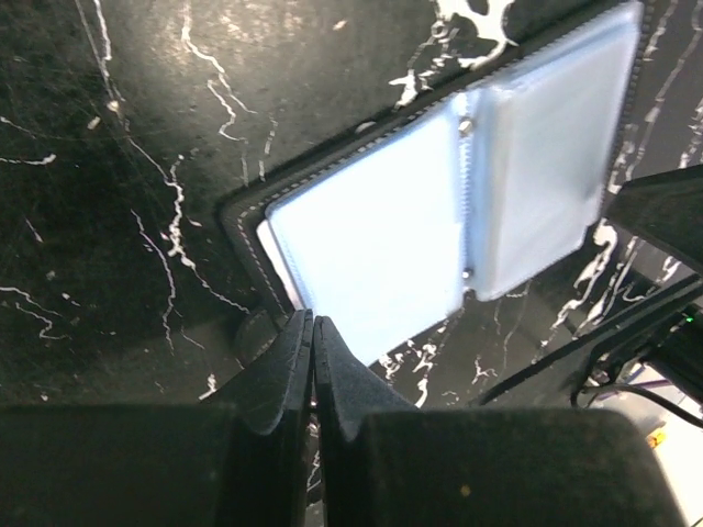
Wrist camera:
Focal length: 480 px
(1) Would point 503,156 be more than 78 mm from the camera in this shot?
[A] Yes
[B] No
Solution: [A] Yes
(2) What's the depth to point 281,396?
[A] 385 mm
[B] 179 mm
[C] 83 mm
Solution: [C] 83 mm
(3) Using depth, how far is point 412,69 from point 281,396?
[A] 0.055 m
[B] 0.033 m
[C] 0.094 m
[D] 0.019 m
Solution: [C] 0.094 m
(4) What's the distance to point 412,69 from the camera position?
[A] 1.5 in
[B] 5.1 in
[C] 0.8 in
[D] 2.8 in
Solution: [B] 5.1 in
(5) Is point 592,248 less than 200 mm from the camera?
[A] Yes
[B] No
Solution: [B] No
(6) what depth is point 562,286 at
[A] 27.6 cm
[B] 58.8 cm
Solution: [A] 27.6 cm
